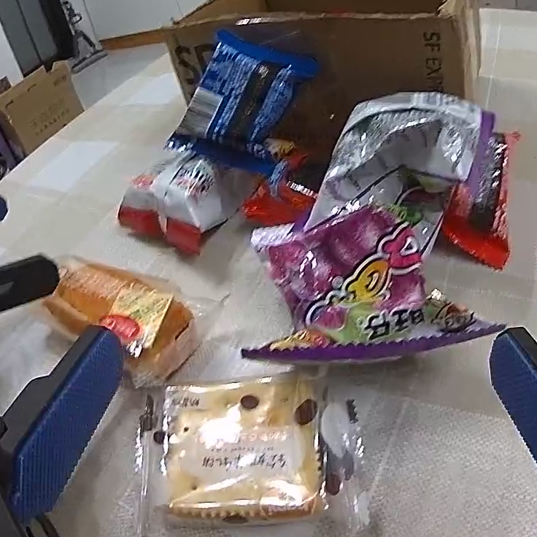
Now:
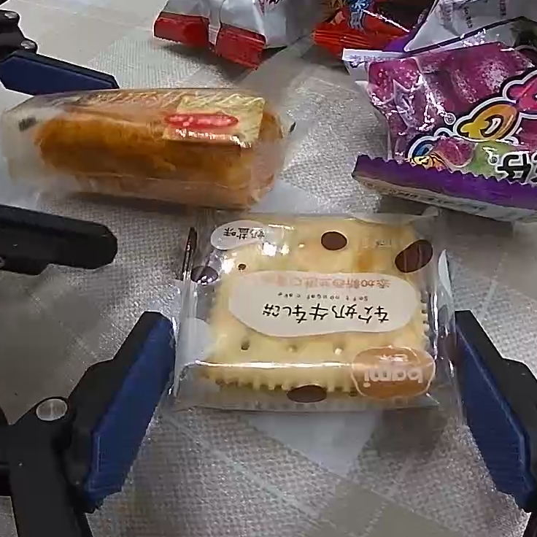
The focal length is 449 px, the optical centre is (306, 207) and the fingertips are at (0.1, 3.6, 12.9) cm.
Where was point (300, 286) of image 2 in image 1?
[226, 442]
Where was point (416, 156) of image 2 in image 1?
[305, 326]
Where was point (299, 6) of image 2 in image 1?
[231, 182]
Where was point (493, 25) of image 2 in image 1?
[379, 179]
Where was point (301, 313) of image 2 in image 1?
[228, 463]
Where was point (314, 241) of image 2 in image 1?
[235, 404]
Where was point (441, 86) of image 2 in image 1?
[326, 256]
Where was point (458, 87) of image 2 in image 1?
[340, 254]
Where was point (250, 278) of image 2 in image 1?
[192, 438]
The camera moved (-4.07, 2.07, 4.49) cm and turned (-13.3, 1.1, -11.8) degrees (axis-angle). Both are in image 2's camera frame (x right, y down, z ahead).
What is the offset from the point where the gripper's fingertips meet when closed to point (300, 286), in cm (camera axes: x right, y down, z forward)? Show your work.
In image 1: (226, 442)
Lens distortion: too large to triangulate
Estimated depth ≈ 11.8 cm
Right of the camera = (x - centre x) * depth / focal length = (300 - 306) * 11.8 / 449 = -0.2 cm
Down from the camera = (y - centre y) * depth / focal length = (286 - 207) * 11.8 / 449 = 2.1 cm
From the fingertips = (right, down, depth) - fingertips = (-0.2, 2.1, 11.8) - (0.1, 3.6, 12.9) = (-0.3, -1.5, -1.1) cm
Is that point where the fingertips would close? maybe
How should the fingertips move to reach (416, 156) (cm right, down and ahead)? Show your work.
In image 1: (305, 326)
Lens distortion: small
Without the rotation = (305, 326) rotated by (13.3, -1.1, 11.8) degrees = (284, 216)
Shift in x = 284 - 416 = -132 px
Pixels from centre = 284 - 306 = -22 px
Depth = (focal length * move right - pixels from centre * move ahead) / shift = (449 * (-4.07) - (-22) * 4.49) / (-132) = (-1827.43 - (-98.78)) / (-132) = -1728.65 / (-132) = 13.1 cm
Right of the camera = (x - centre x) * depth / focal length = (416 - 306) * 13.1 / 449 = 3.2 cm
Down from the camera = (y - centre y) * depth / focal length = (156 - 207) * 13.1 / 449 = -1.5 cm
From the fingertips = (right, down, depth) - fingertips = (3.2, -1.5, 13.1) - (0.1, 3.6, 12.9) = (3.1, -5.1, 0.2) cm
Is that point where the fingertips would close? no
